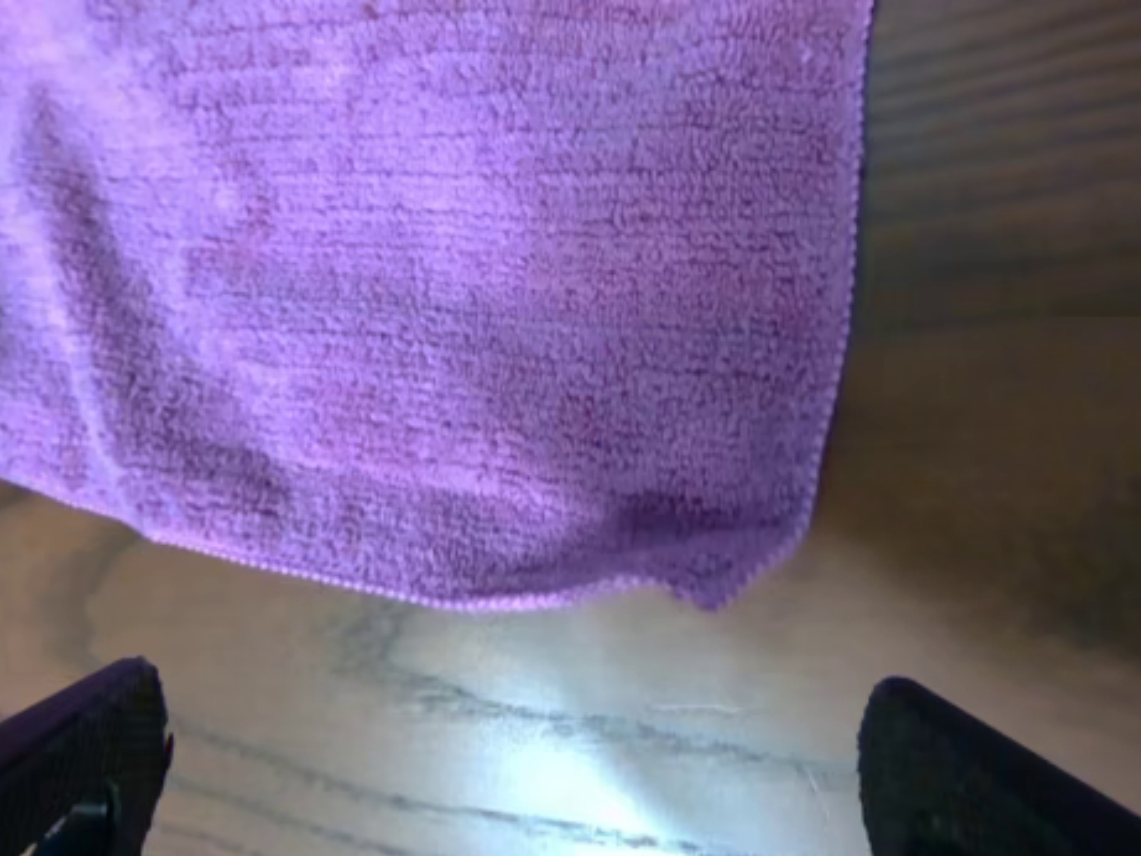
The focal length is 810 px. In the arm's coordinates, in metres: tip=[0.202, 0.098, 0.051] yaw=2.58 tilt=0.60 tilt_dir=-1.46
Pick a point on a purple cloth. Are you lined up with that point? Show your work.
Purple cloth: pixel (345, 280)
Where the gripper would land if lowered straight down: (642, 636)
Gap right in the image: about -0.066 m
Gap up in the image: about 0.073 m
Image right, in the arm's axes = (cos(yaw), sin(yaw)) = (cos(2.58), sin(2.58)) = (-0.846, 0.533)
Image up, in the arm's axes = (-sin(yaw), cos(yaw)) = (-0.533, -0.846)
Move = gap right * image right + gap up * image up = -0.066 * (-0.846, 0.533) + 0.073 * (-0.533, -0.846) = (0.017, -0.097) m
New position = tip + move = (0.202, 0.098) + (0.017, -0.097) = (0.219, 0.001) m
Distance to move = sqrt(0.017^2 + (-0.097)^2) = 0.098 m
Lined up (within 0.02 m)? 0.098 >= 0.02, so no
